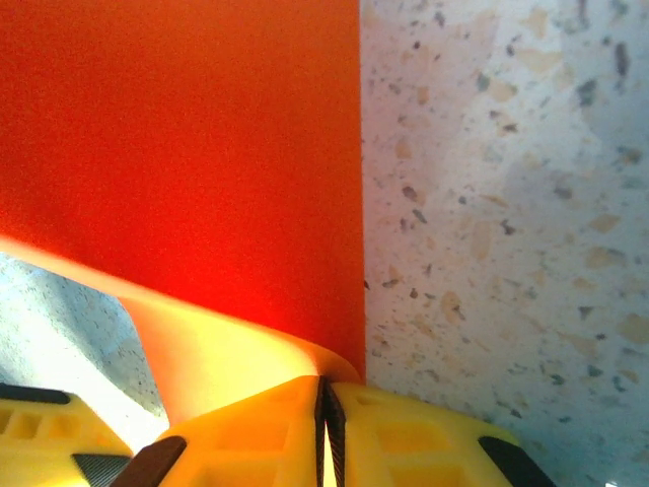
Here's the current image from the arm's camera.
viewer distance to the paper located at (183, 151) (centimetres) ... 6.6
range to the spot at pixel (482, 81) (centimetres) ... 4.9
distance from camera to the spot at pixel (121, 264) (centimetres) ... 7.1
